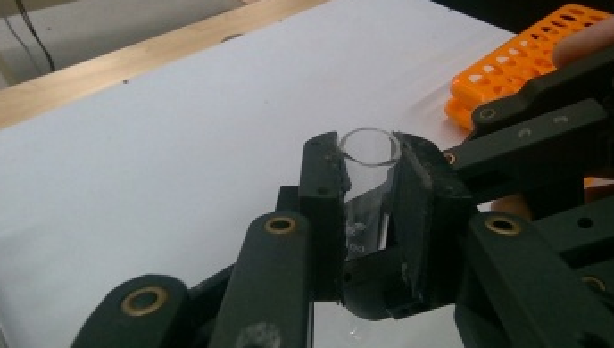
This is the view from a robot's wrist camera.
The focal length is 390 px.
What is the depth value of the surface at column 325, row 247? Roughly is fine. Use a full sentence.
The surface at column 325, row 247 has a depth from the camera of 83 millimetres.
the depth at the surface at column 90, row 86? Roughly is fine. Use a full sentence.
The camera sees the surface at column 90, row 86 at a depth of 414 millimetres.
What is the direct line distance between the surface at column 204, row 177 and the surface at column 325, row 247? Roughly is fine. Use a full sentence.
Taking depth into account, the surface at column 204, row 177 and the surface at column 325, row 247 are 231 millimetres apart.
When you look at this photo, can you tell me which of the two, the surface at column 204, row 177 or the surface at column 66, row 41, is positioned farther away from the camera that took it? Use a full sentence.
Of the surface at column 204, row 177 and the surface at column 66, row 41, the one sitting further away is the surface at column 66, row 41.
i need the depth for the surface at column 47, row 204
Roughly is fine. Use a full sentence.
From where the picture was taken, the surface at column 47, row 204 is about 281 millimetres away.
